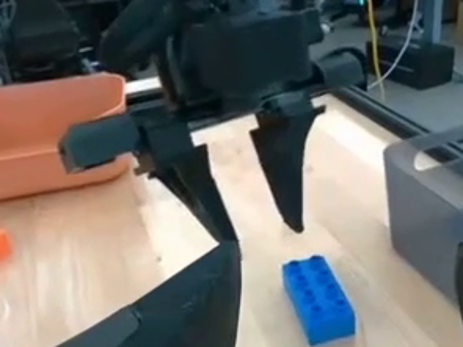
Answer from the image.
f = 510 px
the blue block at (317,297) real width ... 3.3 cm
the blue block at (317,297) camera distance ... 33.9 cm
